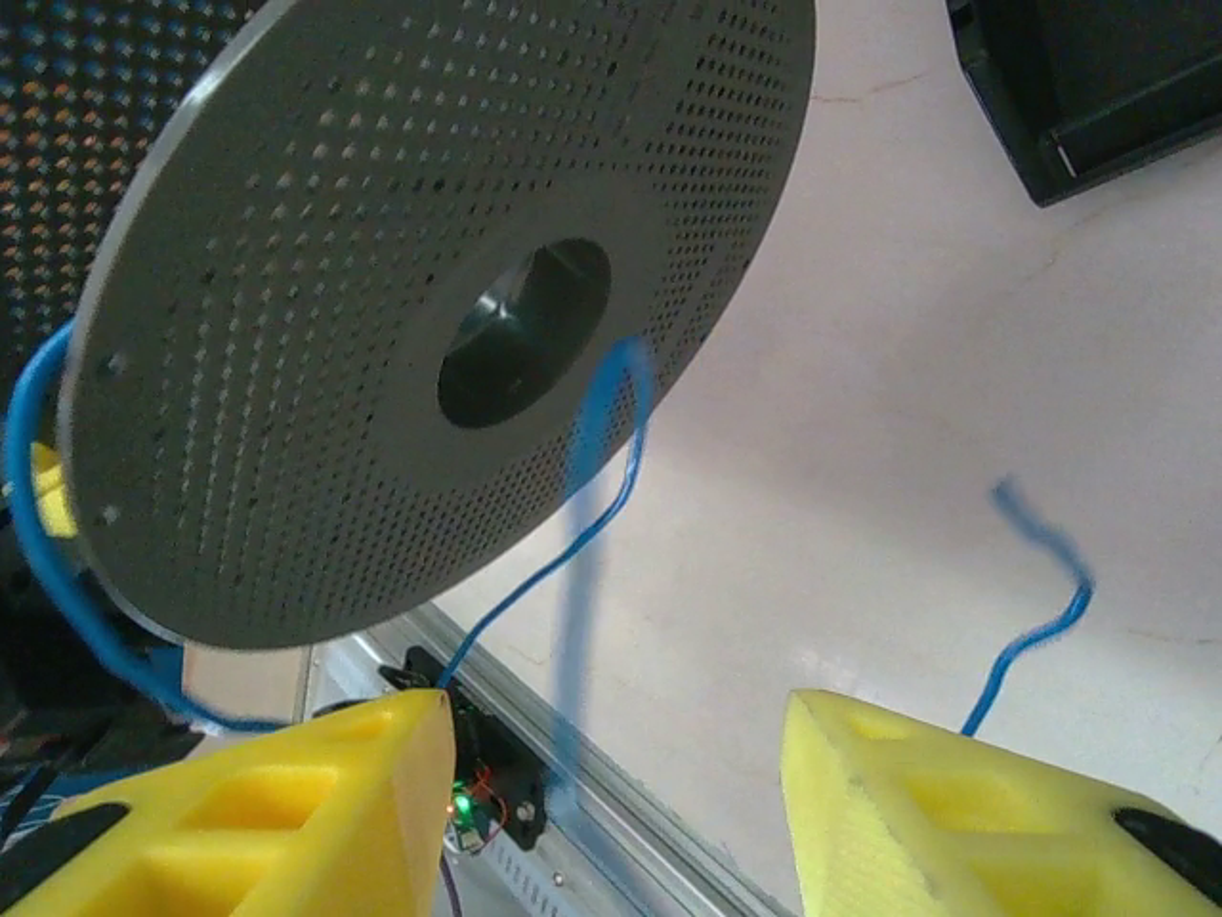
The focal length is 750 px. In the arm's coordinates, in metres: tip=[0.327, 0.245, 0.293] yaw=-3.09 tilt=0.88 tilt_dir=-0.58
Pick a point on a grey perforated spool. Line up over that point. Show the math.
Grey perforated spool: pixel (440, 287)
Spot straight below the gripper: (1112, 550)
Error right in the image ≈ -0.054 m
Error up in the image ≈ 0.065 m
Image right, in the arm's axes = (cos(yaw), sin(yaw)) = (cos(-3.09), sin(-3.09)) = (-0.999, -0.052)
Image up, in the arm's axes = (-sin(yaw), cos(yaw)) = (0.052, -0.999)
Move = error right * image right + error up * image up = -0.054 * (-0.999, -0.052) + 0.065 * (0.052, -0.999) = (0.057, -0.062) m
Target = tip + move = (0.327, 0.245) + (0.057, -0.062) = (0.384, 0.183) m
Distance to move = sqrt(0.057^2 + (-0.062)^2) = 0.084 m
Already lined up (within 0.02 m)? 0.084 >= 0.02, so no
